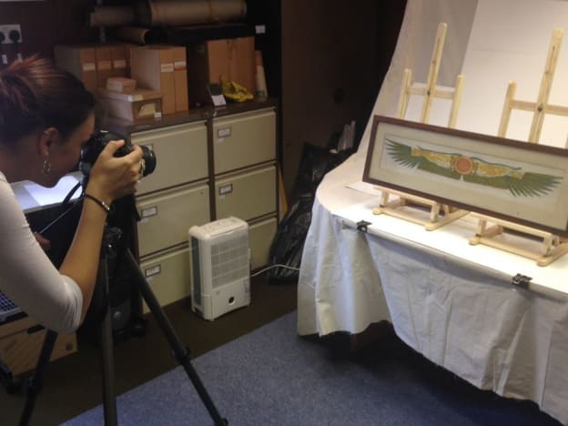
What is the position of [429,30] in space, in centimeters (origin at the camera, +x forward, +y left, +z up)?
(276, -66, 83)

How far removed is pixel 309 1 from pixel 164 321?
6.81 ft

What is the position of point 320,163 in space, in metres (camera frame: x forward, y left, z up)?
(3.34, -0.20, 0.27)

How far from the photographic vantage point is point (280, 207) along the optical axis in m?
3.37

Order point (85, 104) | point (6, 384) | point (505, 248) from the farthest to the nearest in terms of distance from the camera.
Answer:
point (6, 384)
point (505, 248)
point (85, 104)

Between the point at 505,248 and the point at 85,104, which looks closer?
the point at 85,104

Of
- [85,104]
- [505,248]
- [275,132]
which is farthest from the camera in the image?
[275,132]

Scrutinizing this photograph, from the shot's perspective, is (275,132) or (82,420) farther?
(275,132)

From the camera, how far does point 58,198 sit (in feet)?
7.67

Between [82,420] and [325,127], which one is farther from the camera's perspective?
[325,127]

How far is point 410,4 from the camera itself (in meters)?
2.75

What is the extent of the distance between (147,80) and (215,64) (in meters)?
0.37

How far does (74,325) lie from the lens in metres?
1.22

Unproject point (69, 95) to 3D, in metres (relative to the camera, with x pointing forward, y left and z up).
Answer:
(1.19, 0.42, 0.23)

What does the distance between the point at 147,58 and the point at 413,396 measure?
6.03ft

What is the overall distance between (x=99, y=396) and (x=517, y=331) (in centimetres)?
153

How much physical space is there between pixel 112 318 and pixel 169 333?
0.90m

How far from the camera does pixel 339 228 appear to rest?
2230 millimetres

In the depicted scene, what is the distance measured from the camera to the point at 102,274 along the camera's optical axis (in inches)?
59.6

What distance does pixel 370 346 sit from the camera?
2.61m

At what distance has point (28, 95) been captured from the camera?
1140 millimetres

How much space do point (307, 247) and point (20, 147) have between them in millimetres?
1451

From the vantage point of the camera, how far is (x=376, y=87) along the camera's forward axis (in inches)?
146
